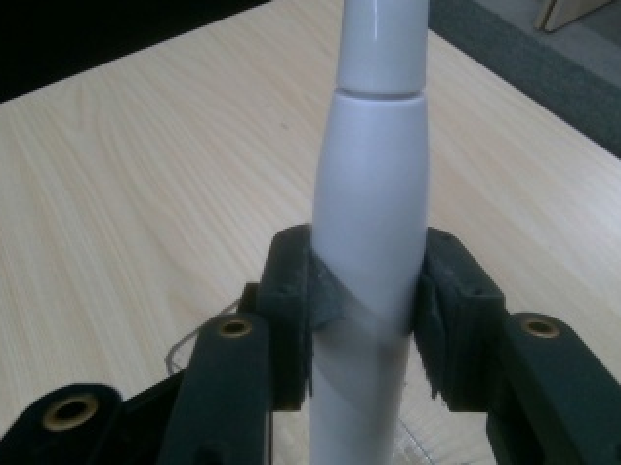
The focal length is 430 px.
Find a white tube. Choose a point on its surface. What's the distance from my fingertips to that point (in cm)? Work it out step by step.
Where the fingertips would meet: pixel (354, 263), depth ~ 11.2 cm
White tube: pixel (372, 174), depth ~ 7.8 cm
Forward = object depth - fingertip depth = 7.8 - 11.2 = -3.4 cm
Right of the fingertips ~ 0.0 cm
Down from the fingertips ~ -1.9 cm
Distance = sqrt(forward**2 + right**2 + down**2) = sqrt((-3.4)**2 + 0.0**2 + (-1.9)**2) = 3.9 cm
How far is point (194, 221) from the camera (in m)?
0.324
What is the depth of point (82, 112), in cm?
39.5
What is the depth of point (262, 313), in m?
0.074
